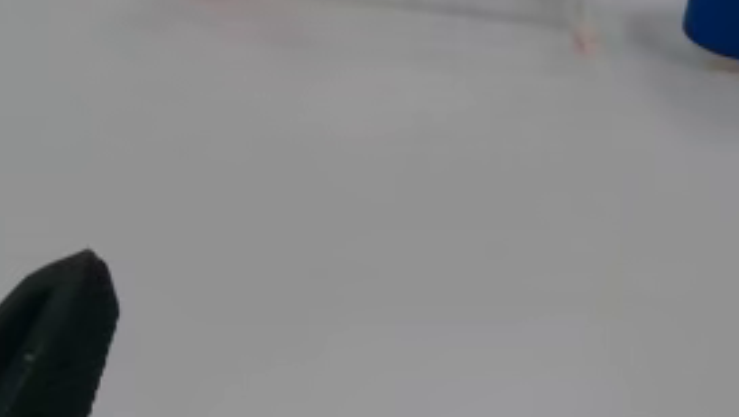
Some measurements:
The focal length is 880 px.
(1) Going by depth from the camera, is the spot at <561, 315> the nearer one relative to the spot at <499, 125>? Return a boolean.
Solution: True
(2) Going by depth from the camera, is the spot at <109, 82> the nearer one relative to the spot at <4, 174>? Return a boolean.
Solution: False
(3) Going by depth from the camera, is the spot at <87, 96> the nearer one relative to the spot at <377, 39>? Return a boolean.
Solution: True
